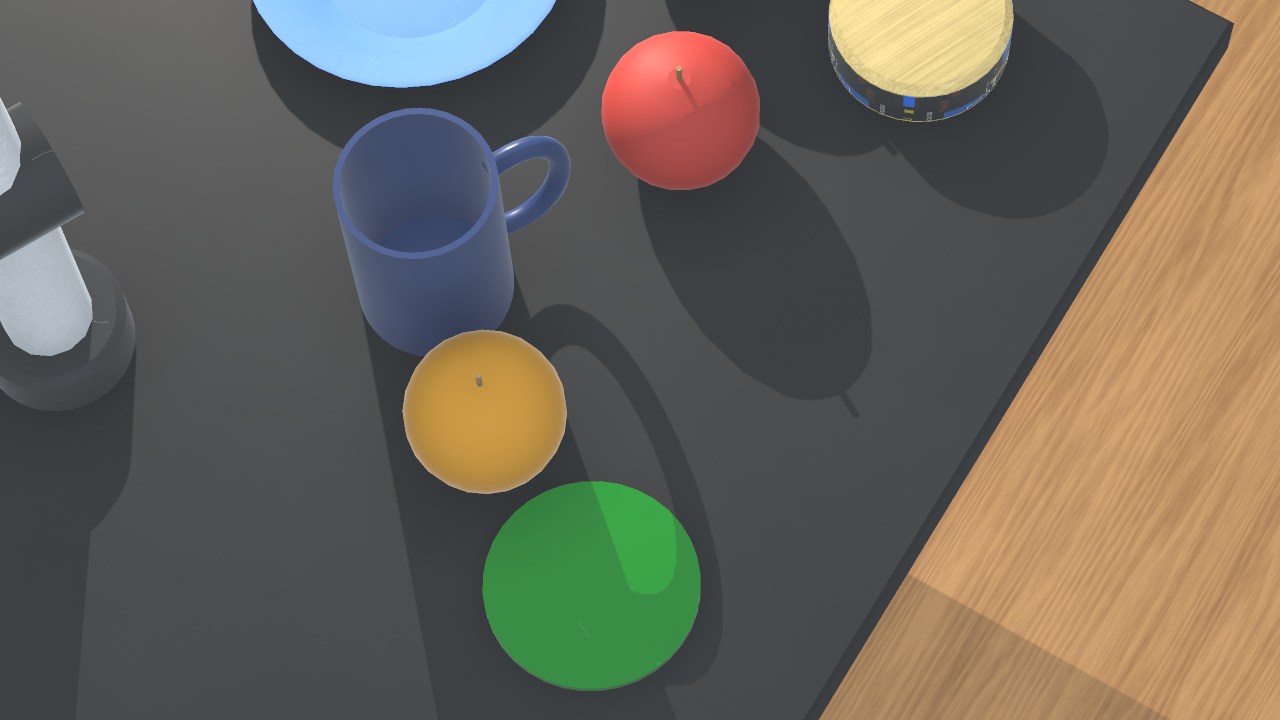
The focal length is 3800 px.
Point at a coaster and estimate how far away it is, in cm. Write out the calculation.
Position in the image: (591, 586)
Edge pixels: (483, 586), (700, 586)
Size in the image = 700 - 483 = 217 px
Real size ~ 9.6 cm
Depth = focal length * real size / size in the image = 3800 * 9.6 / 217 = 168.1 cm
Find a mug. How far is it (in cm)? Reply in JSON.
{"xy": [428, 207], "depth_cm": 174.1}
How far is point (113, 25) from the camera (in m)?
1.796
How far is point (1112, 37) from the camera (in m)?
1.778
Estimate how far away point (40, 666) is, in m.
1.679
